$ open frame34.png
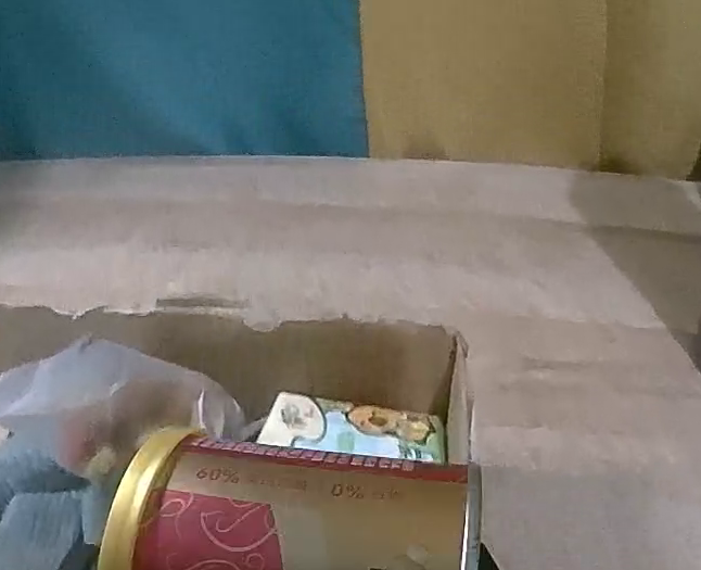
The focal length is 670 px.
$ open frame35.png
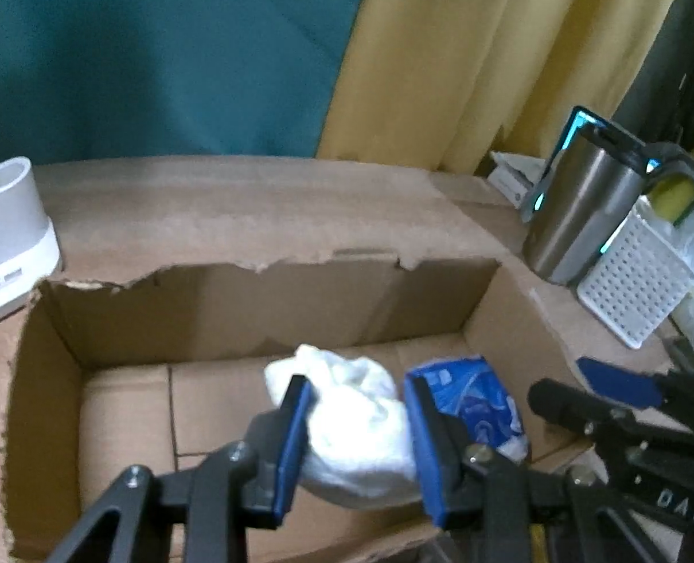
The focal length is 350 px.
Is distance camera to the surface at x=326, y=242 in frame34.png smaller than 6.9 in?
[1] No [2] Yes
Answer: [1]
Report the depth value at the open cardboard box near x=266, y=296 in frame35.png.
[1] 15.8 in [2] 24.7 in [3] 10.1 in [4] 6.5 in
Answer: [4]
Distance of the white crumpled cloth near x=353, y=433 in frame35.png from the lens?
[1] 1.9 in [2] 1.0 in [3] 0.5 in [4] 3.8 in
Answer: [4]
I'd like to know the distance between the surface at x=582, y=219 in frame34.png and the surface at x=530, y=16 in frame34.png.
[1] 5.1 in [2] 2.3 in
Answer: [1]
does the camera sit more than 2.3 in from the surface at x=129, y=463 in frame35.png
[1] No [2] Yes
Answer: [2]
